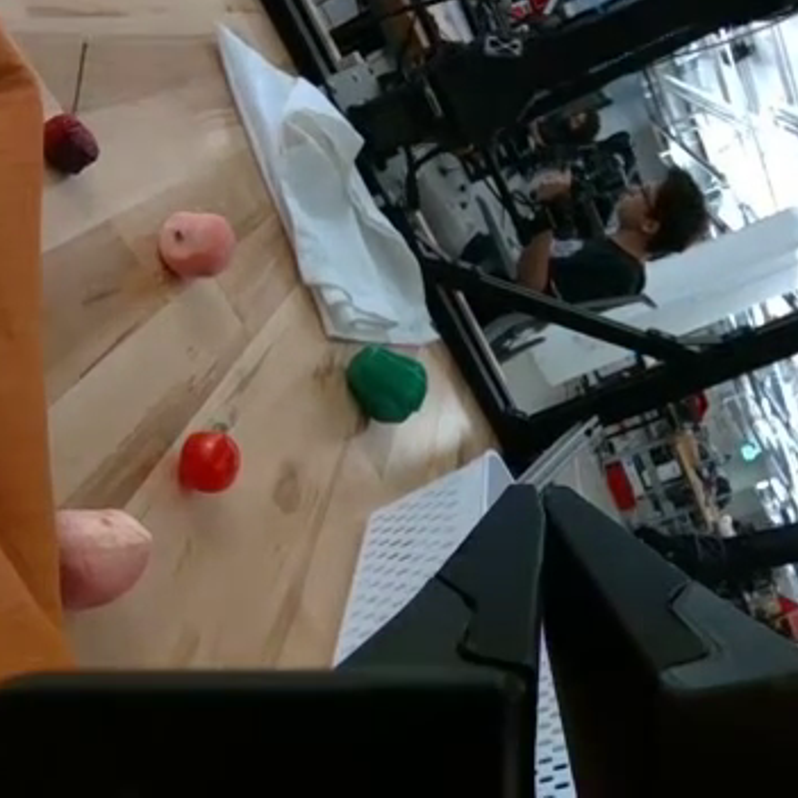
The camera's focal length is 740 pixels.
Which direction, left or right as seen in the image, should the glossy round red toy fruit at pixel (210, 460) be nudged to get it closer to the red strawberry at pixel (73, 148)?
Left.

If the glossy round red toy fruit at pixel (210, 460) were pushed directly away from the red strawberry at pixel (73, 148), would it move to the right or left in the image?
Right.

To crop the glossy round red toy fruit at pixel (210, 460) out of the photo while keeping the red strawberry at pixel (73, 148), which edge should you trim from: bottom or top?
Bottom.

